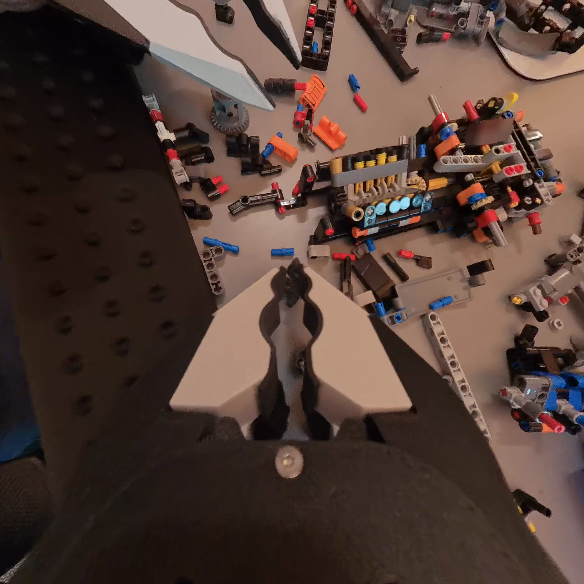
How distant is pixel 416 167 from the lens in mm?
177

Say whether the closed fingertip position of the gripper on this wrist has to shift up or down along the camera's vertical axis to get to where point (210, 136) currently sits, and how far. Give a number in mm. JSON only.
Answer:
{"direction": "up", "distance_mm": 103}

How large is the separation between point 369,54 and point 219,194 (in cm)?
19.3

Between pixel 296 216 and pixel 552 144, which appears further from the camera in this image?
pixel 552 144

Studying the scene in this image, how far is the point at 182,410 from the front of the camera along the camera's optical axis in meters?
0.06

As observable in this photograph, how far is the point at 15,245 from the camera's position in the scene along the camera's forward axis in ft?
0.45

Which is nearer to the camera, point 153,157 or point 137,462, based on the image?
point 137,462

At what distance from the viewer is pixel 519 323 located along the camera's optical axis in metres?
0.18

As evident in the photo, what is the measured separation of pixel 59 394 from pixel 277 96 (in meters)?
0.25

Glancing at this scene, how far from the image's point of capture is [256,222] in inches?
6.91

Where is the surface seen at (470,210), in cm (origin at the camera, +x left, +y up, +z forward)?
(-13.4, 6.1, 18.4)

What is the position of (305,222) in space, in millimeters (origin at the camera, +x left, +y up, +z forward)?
(-10, 51, 179)

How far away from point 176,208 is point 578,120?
1.196 feet

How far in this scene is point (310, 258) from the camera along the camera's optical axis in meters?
0.17

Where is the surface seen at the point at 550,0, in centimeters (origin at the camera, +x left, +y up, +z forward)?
(-23.5, 26.5, 22.3)

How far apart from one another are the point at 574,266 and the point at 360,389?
0.727ft

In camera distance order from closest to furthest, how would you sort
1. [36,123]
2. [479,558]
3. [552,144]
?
[479,558] → [36,123] → [552,144]

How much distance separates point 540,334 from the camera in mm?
180

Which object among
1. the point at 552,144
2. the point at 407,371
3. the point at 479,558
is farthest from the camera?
the point at 552,144

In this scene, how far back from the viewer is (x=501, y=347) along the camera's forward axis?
0.575ft

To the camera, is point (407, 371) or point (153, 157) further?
point (153, 157)

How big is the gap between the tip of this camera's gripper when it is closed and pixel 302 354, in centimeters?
5.5

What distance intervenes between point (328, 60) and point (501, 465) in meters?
0.32

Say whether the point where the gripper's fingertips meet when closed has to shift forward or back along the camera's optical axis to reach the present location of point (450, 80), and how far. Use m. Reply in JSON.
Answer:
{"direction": "forward", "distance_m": 0.070}

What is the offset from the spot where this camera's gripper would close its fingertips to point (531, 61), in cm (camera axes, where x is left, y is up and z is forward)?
(-22.7, 20.5, 8.1)

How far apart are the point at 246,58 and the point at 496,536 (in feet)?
0.97

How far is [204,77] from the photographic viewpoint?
0.425 feet
